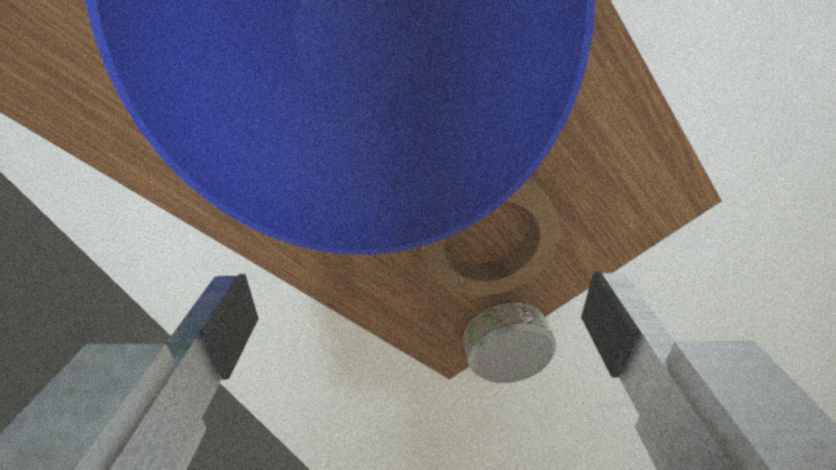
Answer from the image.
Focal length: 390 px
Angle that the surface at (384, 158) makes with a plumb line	50°
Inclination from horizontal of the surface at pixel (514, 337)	1°
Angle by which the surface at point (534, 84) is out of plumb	37°
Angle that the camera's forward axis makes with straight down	35°
